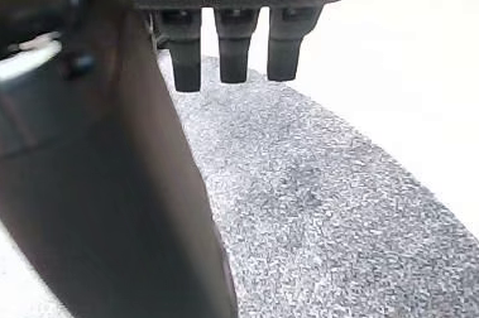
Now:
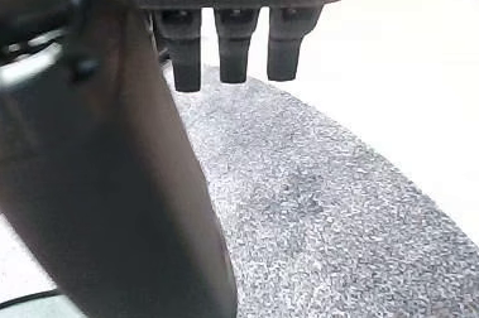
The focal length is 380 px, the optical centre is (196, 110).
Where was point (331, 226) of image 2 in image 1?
[330, 220]
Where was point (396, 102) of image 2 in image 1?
[392, 91]
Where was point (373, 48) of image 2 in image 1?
[368, 35]
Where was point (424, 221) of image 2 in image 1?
[422, 213]
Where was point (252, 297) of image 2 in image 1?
[253, 293]
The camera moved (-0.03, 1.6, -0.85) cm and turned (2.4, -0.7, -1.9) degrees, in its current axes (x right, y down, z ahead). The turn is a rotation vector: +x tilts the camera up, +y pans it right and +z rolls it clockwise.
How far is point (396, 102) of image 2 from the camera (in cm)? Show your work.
Same point in image 1: (392, 91)
Lens distortion: small
Corrected for the turn = (392, 91) rotated by (-2.4, 0.7, 1.9) degrees = (398, 113)
Disparity in y = 113 - 102 = 11 px
Pixels from centre = 113 - 110 = 3 px
Depth = (focal length * move down - pixels from centre * move ahead) / disparity = (380 * 1.6 - 3 * (-0.85)) / 11 = (608 - (-2.55)) / 11 = 610.55 / 11 = 55.5 cm
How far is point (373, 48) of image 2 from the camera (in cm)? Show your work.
Same point in image 1: (368, 35)
Lens distortion: small
Corrected for the turn = (368, 35) rotated by (-2.4, 0.7, 1.9) degrees = (375, 57)
Disparity in y = 57 - 48 = 9 px, too small to triangulate
Depth: about 67.5 cm
